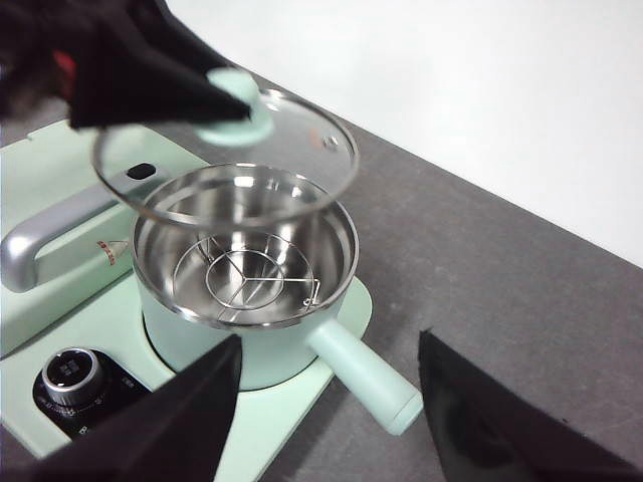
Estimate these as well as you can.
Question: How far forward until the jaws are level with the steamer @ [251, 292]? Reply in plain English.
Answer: Measured along the approach axis, the fingertips are short of the steamer @ [251, 292] by 23.0 cm.

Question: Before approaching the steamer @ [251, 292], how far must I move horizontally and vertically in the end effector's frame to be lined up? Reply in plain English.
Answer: The sideways and vertical offset from the gripper's axis to the steamer @ [251, 292] is 6.5 cm left and 10.5 cm down.

